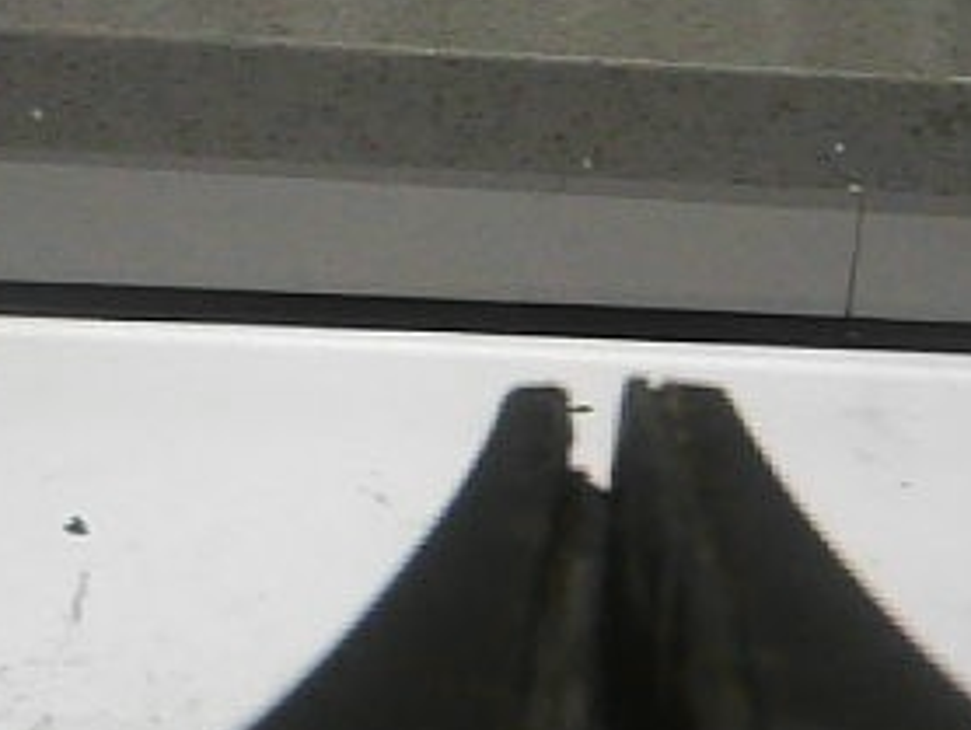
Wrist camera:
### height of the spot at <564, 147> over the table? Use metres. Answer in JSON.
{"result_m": 0.065}

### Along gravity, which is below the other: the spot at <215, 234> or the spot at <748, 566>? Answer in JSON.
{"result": "spot at <215, 234>"}

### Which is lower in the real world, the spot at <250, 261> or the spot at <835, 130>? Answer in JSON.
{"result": "spot at <250, 261>"}

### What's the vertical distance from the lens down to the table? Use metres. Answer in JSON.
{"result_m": 0.262}

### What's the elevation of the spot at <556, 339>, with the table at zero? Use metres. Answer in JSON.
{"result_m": 0.000}

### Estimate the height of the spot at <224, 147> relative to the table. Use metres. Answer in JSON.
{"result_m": 0.059}

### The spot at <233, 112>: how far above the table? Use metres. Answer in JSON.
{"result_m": 0.071}

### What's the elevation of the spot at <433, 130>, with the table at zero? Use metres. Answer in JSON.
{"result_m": 0.069}

